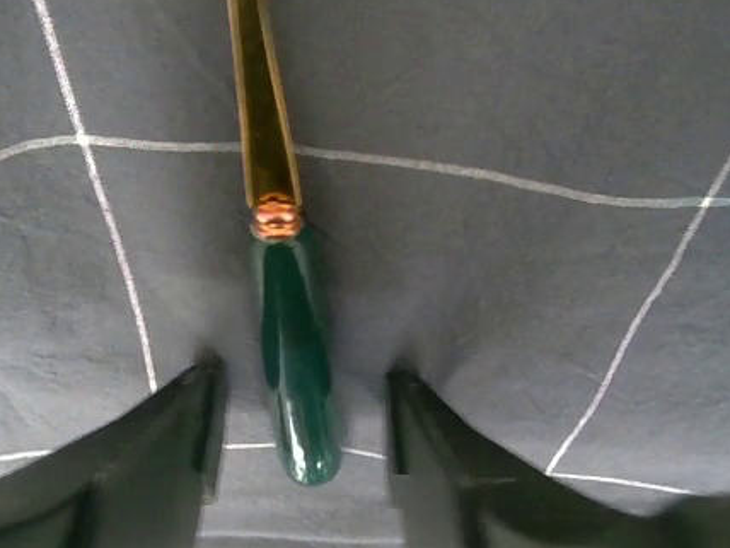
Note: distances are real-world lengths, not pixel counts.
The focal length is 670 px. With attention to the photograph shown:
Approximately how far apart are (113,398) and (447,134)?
0.10 metres

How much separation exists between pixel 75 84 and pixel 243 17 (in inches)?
1.05

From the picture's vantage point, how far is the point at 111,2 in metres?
0.09

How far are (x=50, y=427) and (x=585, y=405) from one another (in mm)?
121

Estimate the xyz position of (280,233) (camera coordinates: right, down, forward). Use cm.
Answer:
(-1.4, -0.7, 10.8)

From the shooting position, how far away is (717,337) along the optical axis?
12.7 cm

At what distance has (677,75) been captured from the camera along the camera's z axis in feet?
0.30

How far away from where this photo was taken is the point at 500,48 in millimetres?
90

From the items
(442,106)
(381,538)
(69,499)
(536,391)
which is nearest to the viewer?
(69,499)

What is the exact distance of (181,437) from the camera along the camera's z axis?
4.71 inches

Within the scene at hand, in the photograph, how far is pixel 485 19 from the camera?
0.286 feet

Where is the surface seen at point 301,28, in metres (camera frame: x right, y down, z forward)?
(-0.008, -0.032, 0.089)

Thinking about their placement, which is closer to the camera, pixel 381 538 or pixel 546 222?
pixel 546 222

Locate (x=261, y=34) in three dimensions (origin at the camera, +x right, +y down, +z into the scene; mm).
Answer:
(-13, -31, 88)

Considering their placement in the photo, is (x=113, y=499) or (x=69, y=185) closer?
(x=113, y=499)

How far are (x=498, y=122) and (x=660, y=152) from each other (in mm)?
24

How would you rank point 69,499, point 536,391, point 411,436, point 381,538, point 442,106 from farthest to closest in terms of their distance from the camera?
point 381,538, point 536,391, point 411,436, point 442,106, point 69,499

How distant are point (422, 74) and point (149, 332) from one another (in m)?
0.08

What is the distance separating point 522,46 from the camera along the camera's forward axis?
9.0 cm

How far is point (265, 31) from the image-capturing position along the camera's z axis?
3.45 inches

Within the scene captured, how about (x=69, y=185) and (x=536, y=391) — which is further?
(x=536, y=391)

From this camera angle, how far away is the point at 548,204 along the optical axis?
0.11 meters

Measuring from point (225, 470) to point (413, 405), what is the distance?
0.07m
